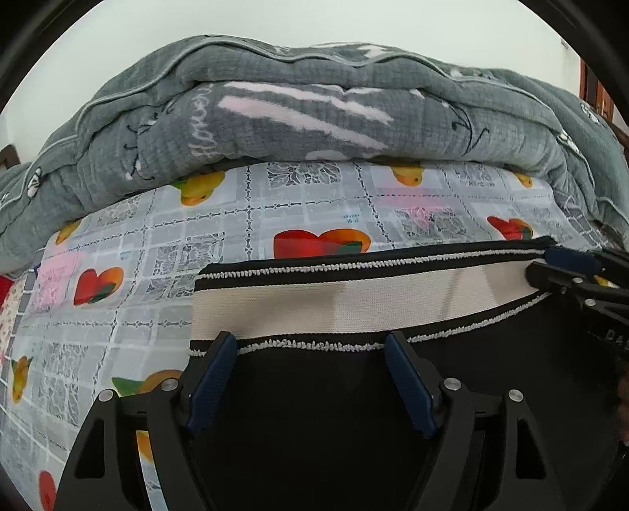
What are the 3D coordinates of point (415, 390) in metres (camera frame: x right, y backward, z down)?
(0.036, -0.073, 0.041)

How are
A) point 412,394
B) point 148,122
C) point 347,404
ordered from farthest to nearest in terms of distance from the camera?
point 148,122 > point 347,404 > point 412,394

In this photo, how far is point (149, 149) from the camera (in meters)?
0.217

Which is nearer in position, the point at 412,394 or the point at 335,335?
the point at 412,394

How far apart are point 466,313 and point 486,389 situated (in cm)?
4.5

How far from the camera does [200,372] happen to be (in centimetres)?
7.7

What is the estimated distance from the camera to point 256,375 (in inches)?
4.17

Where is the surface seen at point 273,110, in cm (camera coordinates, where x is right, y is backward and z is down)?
(-3.8, -19.6, -15.7)

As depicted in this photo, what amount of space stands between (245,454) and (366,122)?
277 millimetres

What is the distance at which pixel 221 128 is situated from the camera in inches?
8.03

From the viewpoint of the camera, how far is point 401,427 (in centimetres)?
8.7

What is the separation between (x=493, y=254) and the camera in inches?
5.02

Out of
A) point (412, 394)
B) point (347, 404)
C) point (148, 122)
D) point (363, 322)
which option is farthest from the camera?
point (148, 122)

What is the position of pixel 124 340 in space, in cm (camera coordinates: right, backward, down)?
(-14.5, -14.1, 5.2)

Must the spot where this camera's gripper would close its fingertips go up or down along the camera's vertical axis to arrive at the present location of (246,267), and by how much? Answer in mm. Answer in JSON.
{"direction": "up", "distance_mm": 37}

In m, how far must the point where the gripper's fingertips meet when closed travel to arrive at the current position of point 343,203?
0.150

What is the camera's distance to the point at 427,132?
22.0 centimetres

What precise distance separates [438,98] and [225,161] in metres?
0.267

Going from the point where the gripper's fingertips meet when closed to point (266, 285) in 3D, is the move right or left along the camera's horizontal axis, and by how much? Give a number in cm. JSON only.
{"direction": "left", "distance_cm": 2.3}

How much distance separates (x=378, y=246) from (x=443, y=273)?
82 millimetres

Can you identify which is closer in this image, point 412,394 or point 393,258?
point 412,394

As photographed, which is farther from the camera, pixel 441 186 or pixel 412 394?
pixel 441 186

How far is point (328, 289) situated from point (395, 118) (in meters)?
0.208

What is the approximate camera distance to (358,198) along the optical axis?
239mm

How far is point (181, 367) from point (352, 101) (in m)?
0.274

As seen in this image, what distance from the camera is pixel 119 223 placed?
8.84 inches

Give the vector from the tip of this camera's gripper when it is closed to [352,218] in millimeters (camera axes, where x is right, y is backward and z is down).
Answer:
(38, -94, -86)
